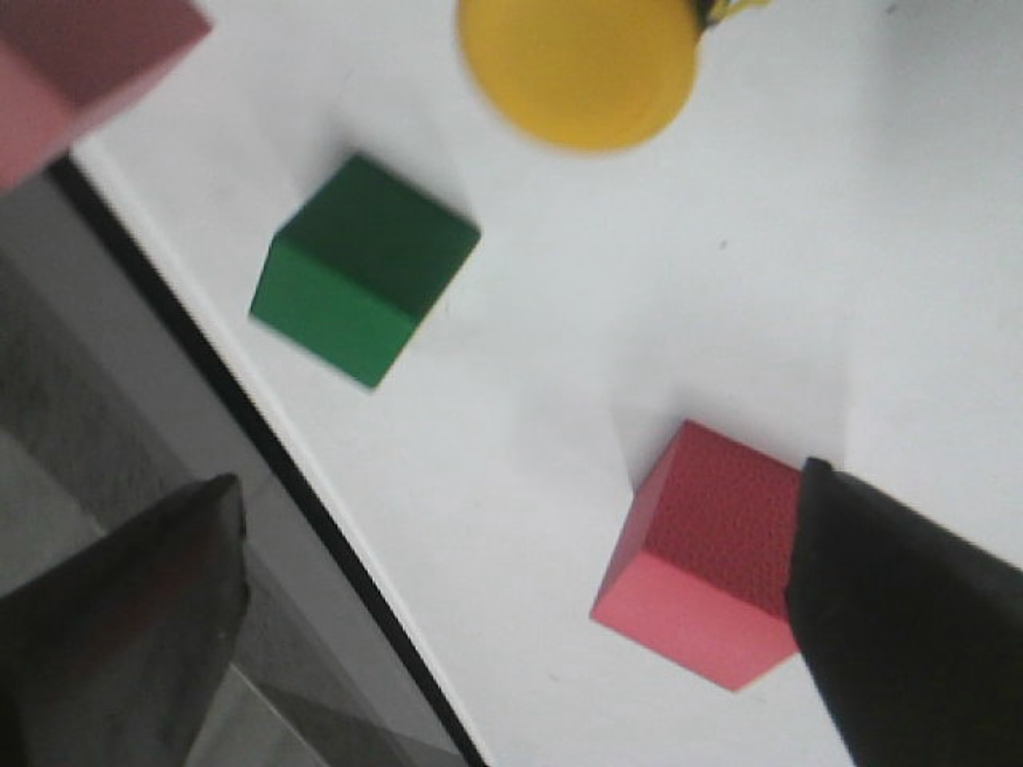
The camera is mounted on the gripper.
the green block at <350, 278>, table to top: 47 millimetres
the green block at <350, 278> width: 46 millimetres
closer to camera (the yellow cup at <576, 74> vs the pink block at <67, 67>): the yellow cup
